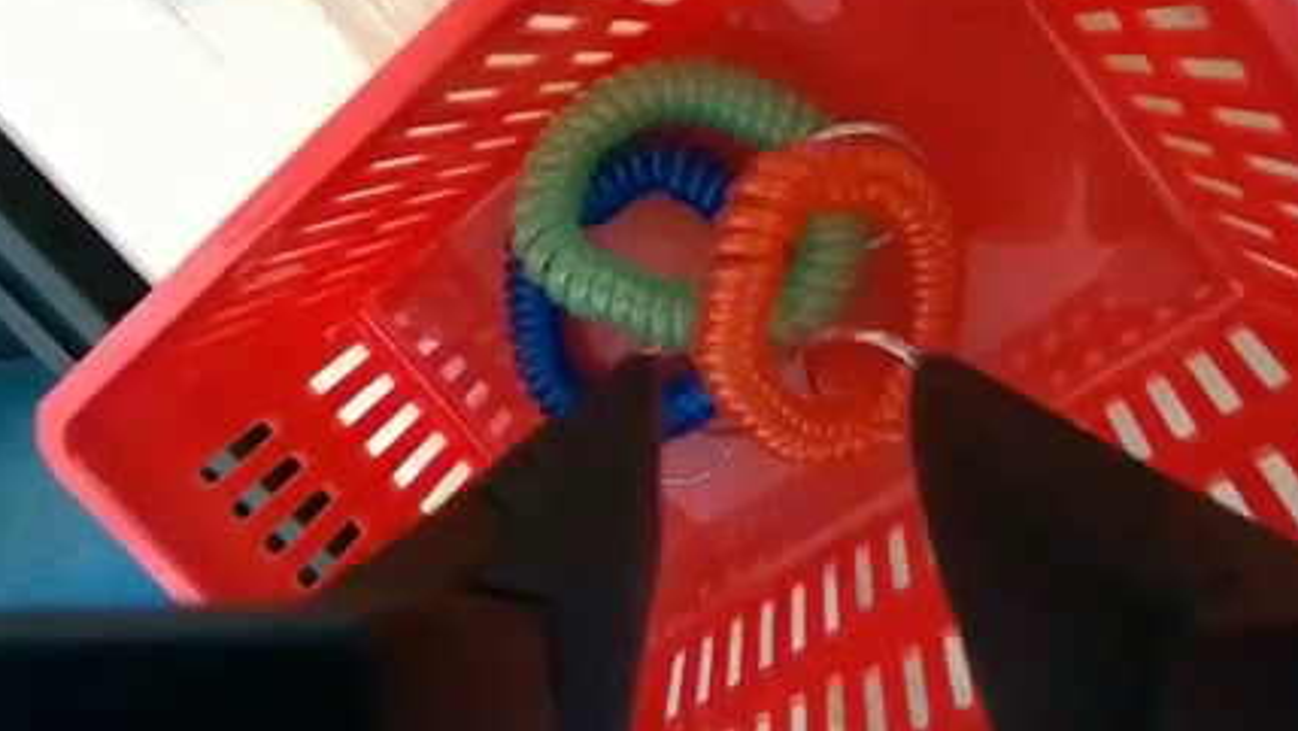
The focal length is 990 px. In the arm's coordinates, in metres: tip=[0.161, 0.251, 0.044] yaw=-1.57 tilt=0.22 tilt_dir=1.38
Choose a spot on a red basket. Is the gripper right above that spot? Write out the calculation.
Red basket: pixel (1166, 25)
Going straight down, the gripper lands at: (830, 291)
Gap right in the picture ~ 0.037 m
Gap up in the picture ~ 0.039 m
Picture right, in the arm's axes = (cos(yaw), sin(yaw)) = (cos(-1.57), sin(-1.57)) = (0.001, -1.000)
Picture up, in the arm's axes = (-sin(yaw), cos(yaw)) = (1.000, 0.001)
Move = gap right * picture right + gap up * picture up = 0.037 * (0.001, -1.000) + 0.039 * (1.000, 0.001) = (0.039, -0.037) m
Target = tip + move = (0.161, 0.251) + (0.039, -0.037) = (0.200, 0.214) m
Length of the move = sqrt(0.039**2 + (-0.037)**2) = 0.054 m
Lined up (within 0.02 m)? 0.054 >= 0.02, so no
